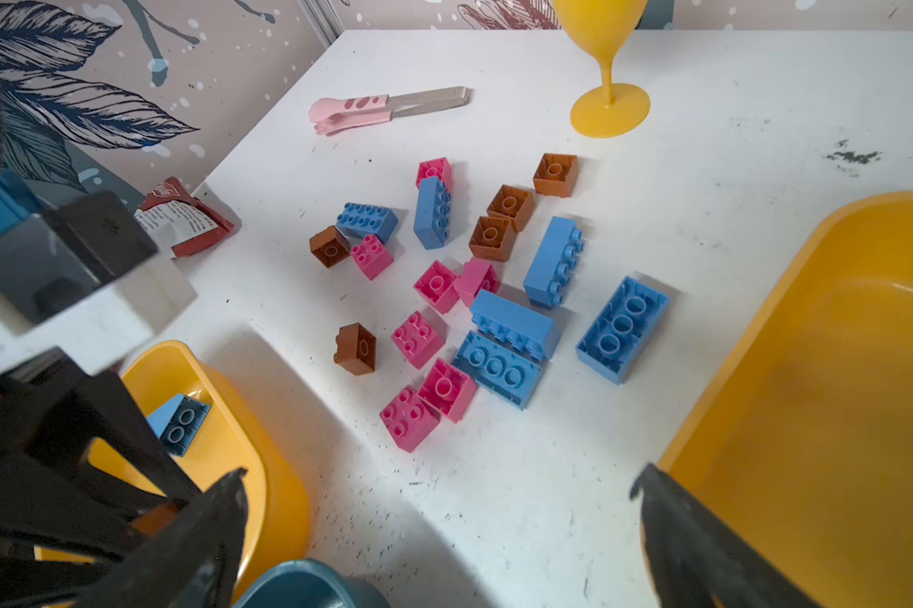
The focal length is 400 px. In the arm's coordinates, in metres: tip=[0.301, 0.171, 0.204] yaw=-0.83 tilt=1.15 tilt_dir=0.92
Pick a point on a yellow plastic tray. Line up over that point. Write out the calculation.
Yellow plastic tray: pixel (840, 445)
Spot straight below the gripper: (555, 548)
Offset right in the picture ≈ 0.158 m
Offset up in the picture ≈ 0.038 m
Picture right, in the arm's axes = (cos(yaw), sin(yaw)) = (cos(-0.83), sin(-0.83)) = (0.675, -0.738)
Picture up, in the arm's axes = (-sin(yaw), cos(yaw)) = (0.738, 0.675)
Move = offset right × picture right + offset up × picture up = 0.158 × (0.675, -0.738) + 0.038 × (0.738, 0.675) = (0.135, -0.091) m
Target = tip + move = (0.301, 0.171) + (0.135, -0.091) = (0.436, 0.080) m
Length of the move = √(0.135² + (-0.091)²) = 0.163 m
Lined up before the move (within 0.02 m)? 0.163 ≥ 0.02, so no
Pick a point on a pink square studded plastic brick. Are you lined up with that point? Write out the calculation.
Pink square studded plastic brick: pixel (370, 254)
Spot straight below the gripper: (555, 548)
Offset right in the picture ≈ -0.141 m
Offset up in the picture ≈ 0.234 m
Picture right, in the arm's axes = (cos(yaw), sin(yaw)) = (cos(-0.83), sin(-0.83)) = (0.675, -0.738)
Picture up, in the arm's axes = (-sin(yaw), cos(yaw)) = (0.738, 0.675)
Move = offset right × picture right + offset up × picture up = -0.141 × (0.675, -0.738) + 0.234 × (0.738, 0.675) = (0.078, 0.262) m
Target = tip + move = (0.301, 0.171) + (0.078, 0.262) = (0.379, 0.433) m
Length of the move = √(0.078² + 0.262²) = 0.273 m
Lined up (within 0.02 m)? 0.273 ≥ 0.02, so no
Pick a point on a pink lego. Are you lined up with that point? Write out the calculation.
Pink lego: pixel (448, 389)
Spot straight below the gripper: (555, 548)
Offset right in the picture ≈ -0.062 m
Offset up in the picture ≈ 0.096 m
Picture right, in the arm's axes = (cos(yaw), sin(yaw)) = (cos(-0.83), sin(-0.83)) = (0.675, -0.738)
Picture up, in the arm's axes = (-sin(yaw), cos(yaw)) = (0.738, 0.675)
Move = offset right × picture right + offset up × picture up = -0.062 × (0.675, -0.738) + 0.096 × (0.738, 0.675) = (0.029, 0.111) m
Target = tip + move = (0.301, 0.171) + (0.029, 0.111) = (0.330, 0.282) m
Length of the move = √(0.029² + 0.111²) = 0.115 m
Lined up (within 0.02 m)? 0.115 ≥ 0.02, so no
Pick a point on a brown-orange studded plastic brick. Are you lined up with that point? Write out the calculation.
Brown-orange studded plastic brick: pixel (354, 357)
Spot straight below the gripper: (555, 548)
Offset right in the picture ≈ -0.138 m
Offset up in the picture ≈ 0.125 m
Picture right, in the arm's axes = (cos(yaw), sin(yaw)) = (cos(-0.83), sin(-0.83)) = (0.675, -0.738)
Picture up, in the arm's axes = (-sin(yaw), cos(yaw)) = (0.738, 0.675)
Move = offset right × picture right + offset up × picture up = -0.138 × (0.675, -0.738) + 0.125 × (0.738, 0.675) = (-0.001, 0.186) m
Target = tip + move = (0.301, 0.171) + (-0.001, 0.186) = (0.300, 0.357) m
Length of the move = √((-0.001)² + 0.186²) = 0.186 m
Lined up (within 0.02 m)? 0.186 ≥ 0.02, so no
